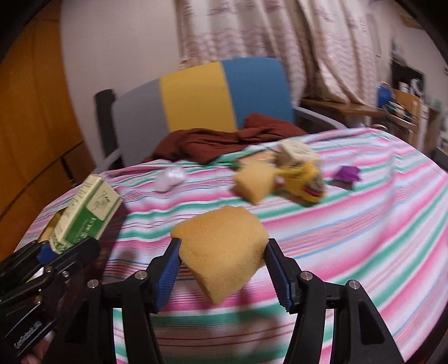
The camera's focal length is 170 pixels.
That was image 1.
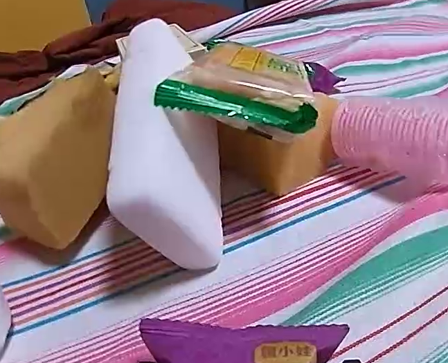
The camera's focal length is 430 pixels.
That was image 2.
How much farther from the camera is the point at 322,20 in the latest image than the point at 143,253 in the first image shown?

0.233 m

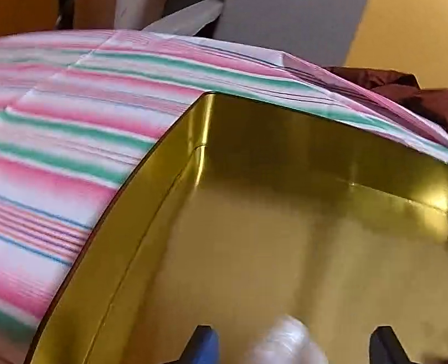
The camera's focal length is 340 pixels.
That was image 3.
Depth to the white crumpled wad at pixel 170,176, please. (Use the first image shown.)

0.333 m

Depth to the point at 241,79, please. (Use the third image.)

0.407 m

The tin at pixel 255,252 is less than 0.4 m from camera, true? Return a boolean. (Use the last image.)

True

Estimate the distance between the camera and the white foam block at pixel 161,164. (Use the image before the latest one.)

0.136 m

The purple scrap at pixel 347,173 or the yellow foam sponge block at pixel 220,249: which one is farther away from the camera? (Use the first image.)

The purple scrap

